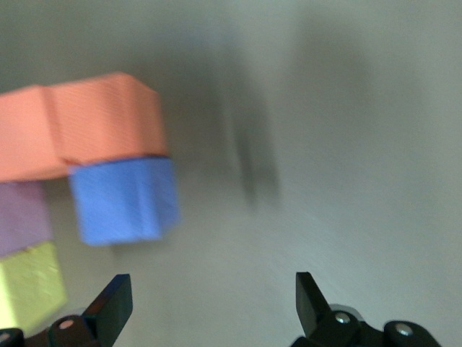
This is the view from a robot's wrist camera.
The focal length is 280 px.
To switch this shot from landscape to portrait, suppose you rotate it a quarter turn to the left, counterclockwise. Would the purple block @ (24, 218) then sit above or below the orange block @ (105, 118)?
Options: above | below

below

Would a right-to-left scan of this photo reach the yellow block @ (32, 293) before the dark blue block @ (125, 198)?
Options: no | yes

no

Rotate the picture 270 degrees clockwise. Does the yellow block @ (32, 293) end up above or below the orange block @ (105, 118)?
Options: above | below

below

After a quarter turn clockwise of the image, which of the purple block @ (24, 218) or the yellow block @ (32, 293) lies closer to the left edge?
Options: the purple block | the yellow block

the yellow block

After an up-down flip of the picture, where would the purple block @ (24, 218) sit relative to the dark blue block @ (125, 198): right or left?
Options: right | left

left

